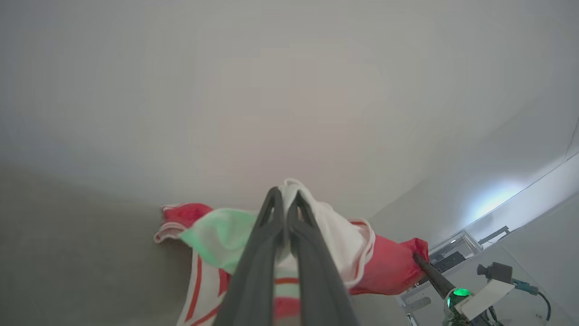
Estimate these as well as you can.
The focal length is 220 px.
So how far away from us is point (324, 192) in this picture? Roughly 48.5 centimeters.
